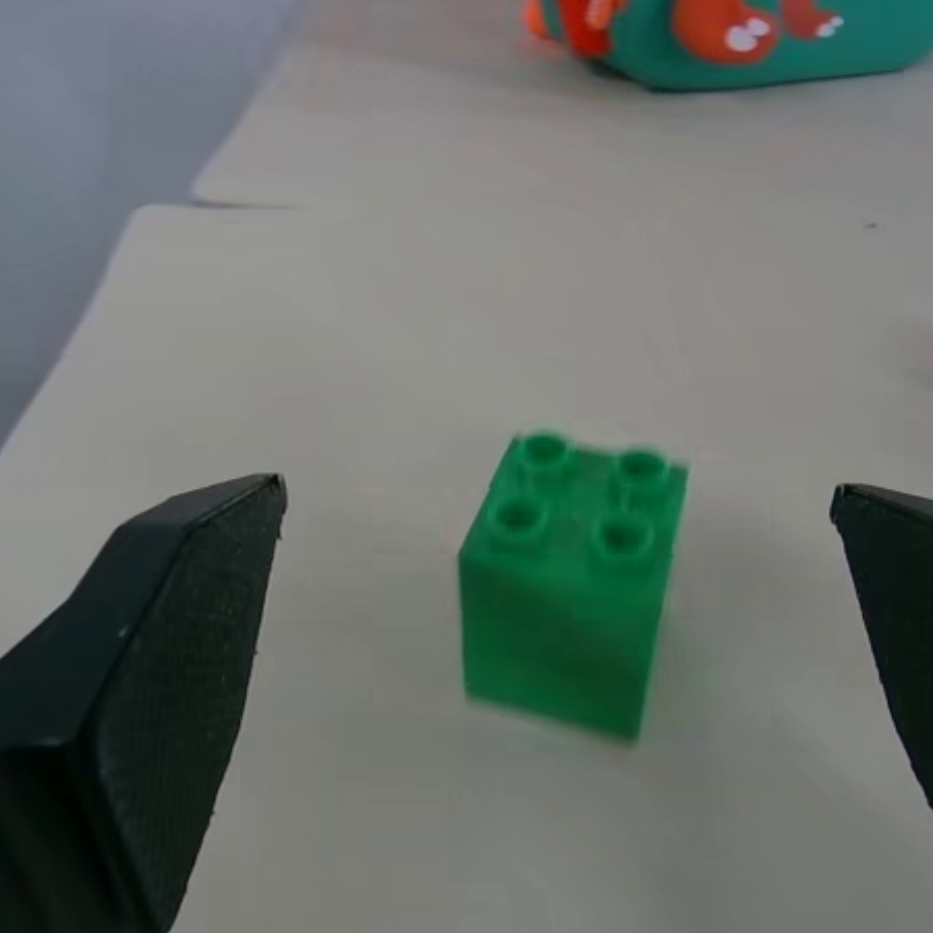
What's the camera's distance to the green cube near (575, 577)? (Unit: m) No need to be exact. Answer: 0.13 m
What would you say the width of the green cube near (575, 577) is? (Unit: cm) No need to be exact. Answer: 3 cm
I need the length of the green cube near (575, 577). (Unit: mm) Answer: 47 mm
